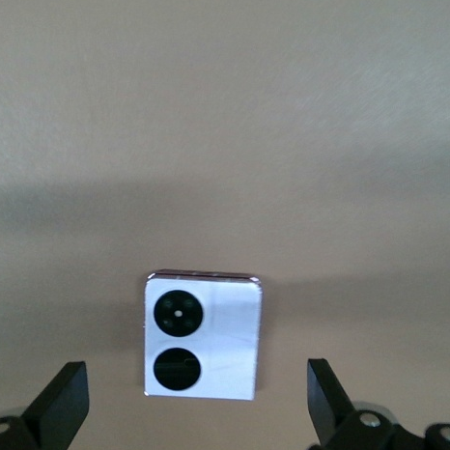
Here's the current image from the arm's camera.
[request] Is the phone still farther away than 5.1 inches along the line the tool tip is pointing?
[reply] no
